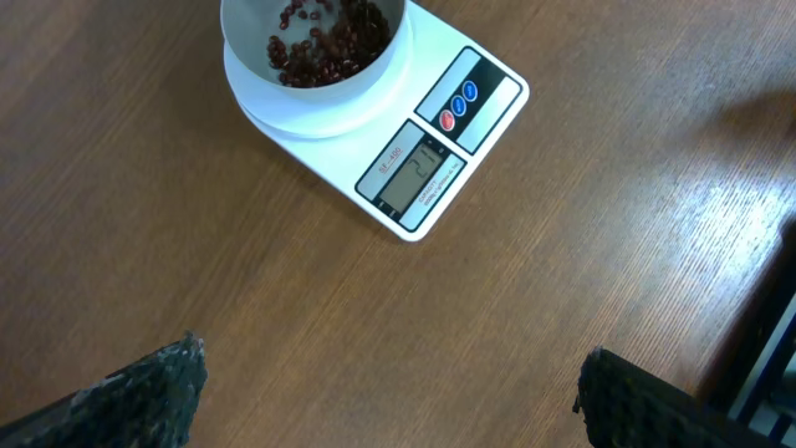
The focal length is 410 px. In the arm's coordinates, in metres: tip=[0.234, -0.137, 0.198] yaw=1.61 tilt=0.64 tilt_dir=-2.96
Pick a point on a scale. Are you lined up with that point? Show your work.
Scale: pixel (434, 148)
Spot straight below the gripper: (425, 321)
Offset right in the image ≈ 0.007 m
Offset up in the image ≈ 0.126 m
Image right, in the arm's axes = (cos(yaw), sin(yaw)) = (cos(1.61), sin(1.61)) = (-0.039, 0.999)
Image up, in the arm's axes = (-sin(yaw), cos(yaw)) = (-0.999, -0.039)
Move = offset right * image right + offset up * image up = 0.007 * (-0.039, 0.999) + 0.126 * (-0.999, -0.039) = (-0.126, 0.002) m
New position = tip + move = (0.234, -0.137) + (-0.126, 0.002) = (0.108, -0.135) m
Distance to move = sqrt((-0.126)^2 + 0.002^2) = 0.126 m
Lined up (within 0.02 m)? 0.126 >= 0.02, so no
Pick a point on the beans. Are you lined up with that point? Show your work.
Beans: pixel (331, 45)
Spot straight below the gripper: (425, 321)
Offset right in the image ≈ -0.065 m
Offset up in the image ≈ 0.192 m
Image right, in the arm's axes = (cos(yaw), sin(yaw)) = (cos(1.61), sin(1.61)) = (-0.039, 0.999)
Image up, in the arm's axes = (-sin(yaw), cos(yaw)) = (-0.999, -0.039)
Move = offset right * image right + offset up * image up = -0.065 * (-0.039, 0.999) + 0.192 * (-0.999, -0.039) = (-0.189, -0.072) m
New position = tip + move = (0.234, -0.137) + (-0.189, -0.072) = (0.045, -0.209) m
Distance to move = sqrt((-0.189)^2 + (-0.072)^2) = 0.202 m
Lined up (within 0.02 m)? 0.202 >= 0.02, so no
